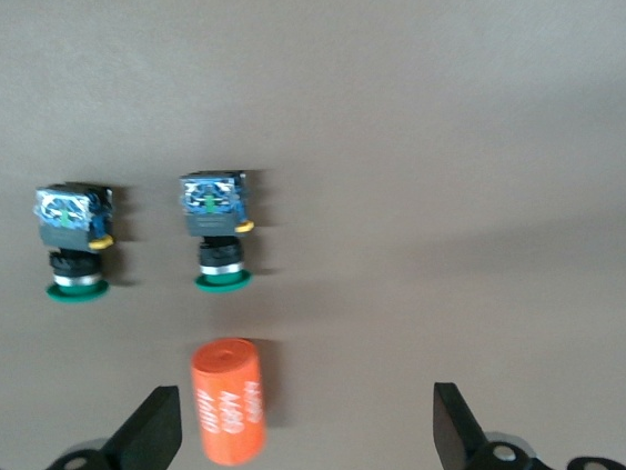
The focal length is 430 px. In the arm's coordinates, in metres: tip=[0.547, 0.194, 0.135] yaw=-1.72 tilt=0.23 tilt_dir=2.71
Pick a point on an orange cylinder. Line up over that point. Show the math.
Orange cylinder: at (225, 365)
Spot straight below the gripper: (335, 255)
Gap right in the picture ≈ -0.076 m
Gap up in the picture ≈ -0.071 m
Picture right, in the arm's axes = (cos(yaw), sin(yaw)) = (cos(-1.72), sin(-1.72)) = (-0.149, -0.989)
Picture up, in the arm's axes = (-sin(yaw), cos(yaw)) = (0.989, -0.149)
Move = gap right * picture right + gap up * picture up = -0.076 * (-0.149, -0.989) + (-0.071) * (0.989, -0.149) = (-0.059, 0.086) m
Target = tip + move = (0.547, 0.194) + (-0.059, 0.086) = (0.488, 0.280) m
Length of the move = sqrt((-0.059)^2 + 0.086^2) = 0.104 m
Lined up before the move (within 0.02 m)? 0.104 >= 0.02, so no
